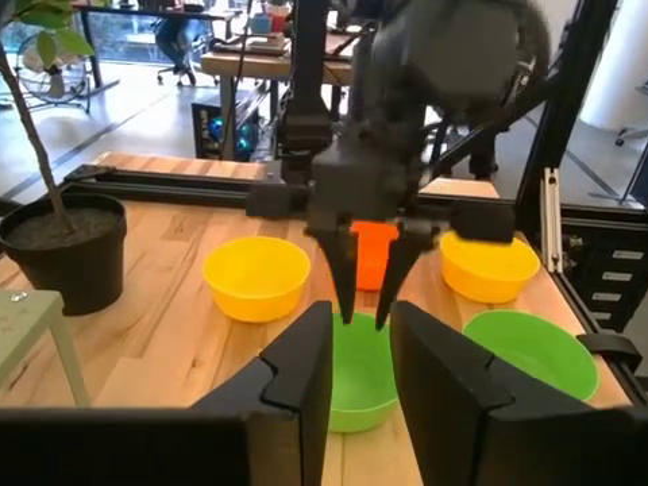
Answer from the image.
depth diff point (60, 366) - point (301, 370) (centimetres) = 34.2
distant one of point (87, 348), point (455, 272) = point (455, 272)
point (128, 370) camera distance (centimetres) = 41.2
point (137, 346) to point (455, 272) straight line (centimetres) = 36.6
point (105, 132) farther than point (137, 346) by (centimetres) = 305.5
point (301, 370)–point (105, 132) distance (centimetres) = 394.9
